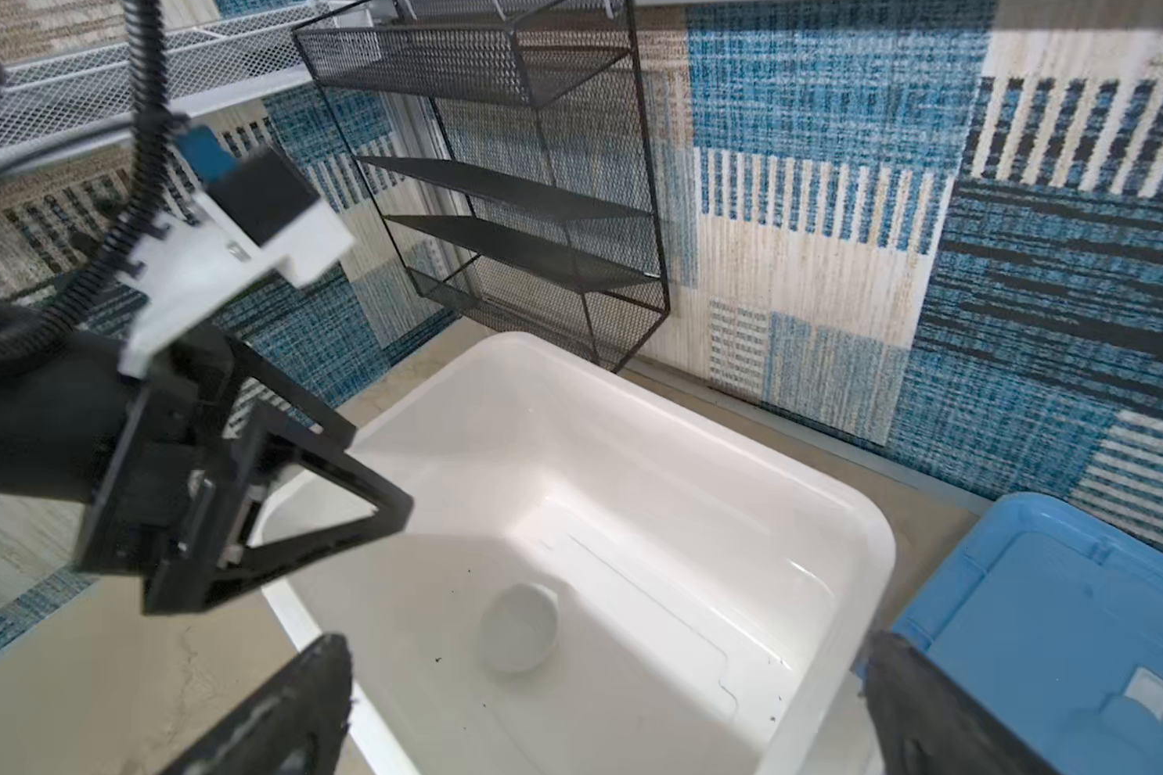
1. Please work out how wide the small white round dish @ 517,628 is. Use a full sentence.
From the image, the width of the small white round dish @ 517,628 is estimated at 6.4 cm.
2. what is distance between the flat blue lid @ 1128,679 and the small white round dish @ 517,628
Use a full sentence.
The straight-line distance between the flat blue lid @ 1128,679 and the small white round dish @ 517,628 is 42.2 cm.
